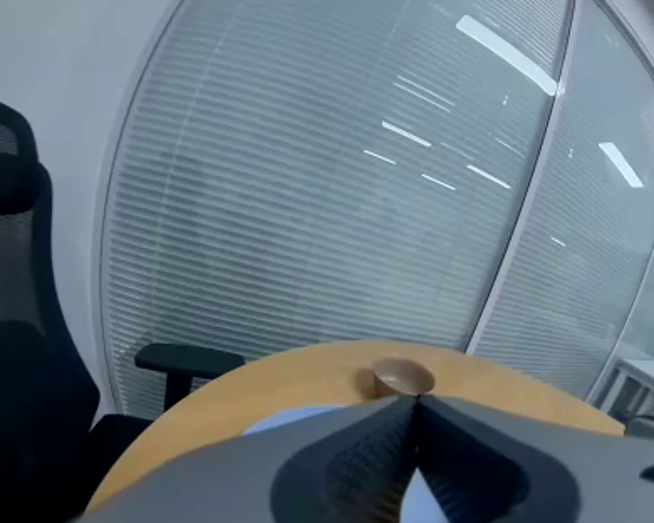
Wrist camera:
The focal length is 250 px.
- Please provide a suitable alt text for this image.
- A gripper faces a wooden table in an office with glass partitions and blinds.
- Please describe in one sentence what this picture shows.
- The picture shows a round wooden-topped table with a small brown cup-like container on it, a black office chair to the left, a glass partition with horizontal blinds behind, and part of a gripper in the foreground.
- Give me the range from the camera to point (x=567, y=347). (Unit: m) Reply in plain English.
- 0.727 meters.
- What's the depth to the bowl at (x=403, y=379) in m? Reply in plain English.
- It's about 0.431 meters away.
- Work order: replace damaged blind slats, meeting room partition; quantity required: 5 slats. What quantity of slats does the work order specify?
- 5 slats
